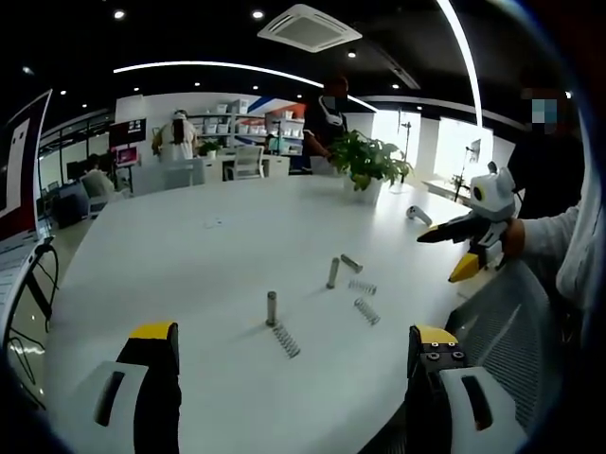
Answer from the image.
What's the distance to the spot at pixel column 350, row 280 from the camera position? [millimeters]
369 mm, roughly.
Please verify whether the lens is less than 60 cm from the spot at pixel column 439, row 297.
Yes.
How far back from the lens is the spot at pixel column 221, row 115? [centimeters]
Estimated at 443.0 cm.
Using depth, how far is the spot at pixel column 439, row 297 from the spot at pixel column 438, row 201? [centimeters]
About 133.5 cm.
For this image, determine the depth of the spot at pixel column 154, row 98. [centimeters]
The depth is 323.2 cm.
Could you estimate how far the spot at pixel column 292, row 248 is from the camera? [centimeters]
The spot at pixel column 292, row 248 sits about 46.8 cm away.
